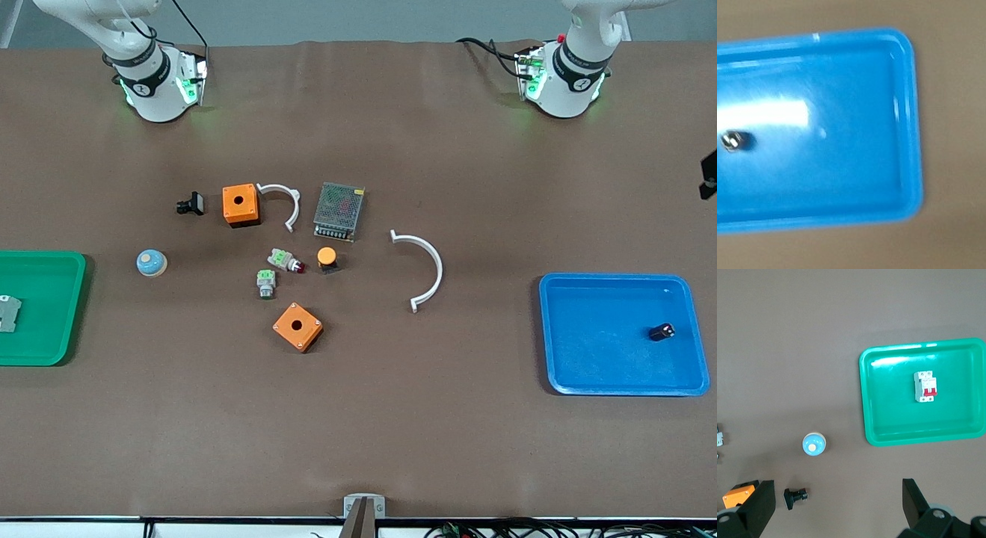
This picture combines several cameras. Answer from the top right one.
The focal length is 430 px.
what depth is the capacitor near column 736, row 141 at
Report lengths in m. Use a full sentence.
The capacitor near column 736, row 141 sits 0.570 m from the camera.
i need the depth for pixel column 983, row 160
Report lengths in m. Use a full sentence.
The distance from the camera to pixel column 983, row 160 is 0.621 m.
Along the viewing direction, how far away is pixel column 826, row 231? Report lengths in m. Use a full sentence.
Seen from the camera, pixel column 826, row 231 lies at a depth of 0.622 m.
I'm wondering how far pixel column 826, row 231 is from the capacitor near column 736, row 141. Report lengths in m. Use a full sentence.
distance from the capacitor near column 736, row 141 to pixel column 826, row 231 is roughly 0.186 m
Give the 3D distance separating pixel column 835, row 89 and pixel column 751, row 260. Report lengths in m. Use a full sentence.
Between pixel column 835, row 89 and pixel column 751, row 260, the distance is 0.282 m.
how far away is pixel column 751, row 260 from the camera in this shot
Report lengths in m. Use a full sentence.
Along the camera's viewing axis, pixel column 751, row 260 is 0.622 m out.
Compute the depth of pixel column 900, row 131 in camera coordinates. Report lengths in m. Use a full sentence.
From the lens, pixel column 900, row 131 is about 0.617 m away.
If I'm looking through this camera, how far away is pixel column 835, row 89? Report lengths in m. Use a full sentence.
The photo places pixel column 835, row 89 at a depth of 0.621 m.
